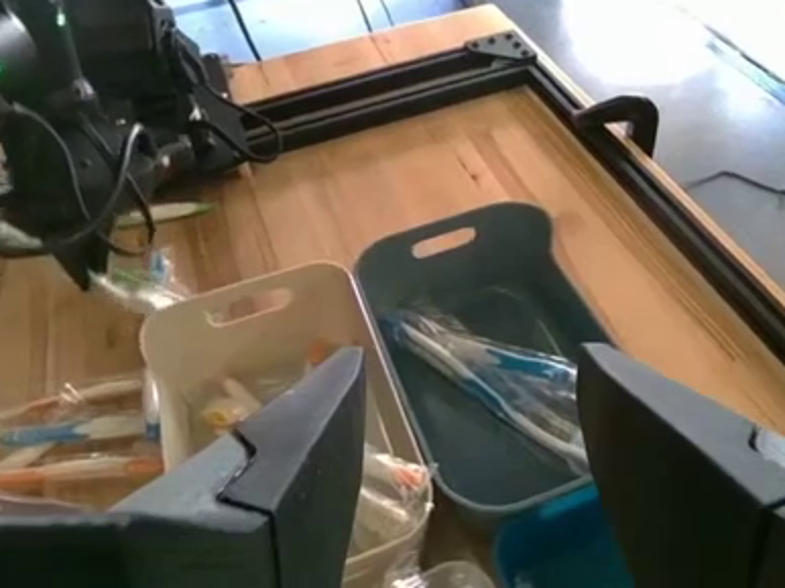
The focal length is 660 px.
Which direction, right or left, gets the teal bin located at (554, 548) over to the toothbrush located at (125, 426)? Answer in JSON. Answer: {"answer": "left"}
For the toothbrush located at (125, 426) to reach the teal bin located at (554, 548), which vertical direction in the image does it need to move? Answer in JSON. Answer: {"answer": "down"}
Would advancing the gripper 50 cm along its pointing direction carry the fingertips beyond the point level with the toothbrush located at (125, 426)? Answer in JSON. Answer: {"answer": true}
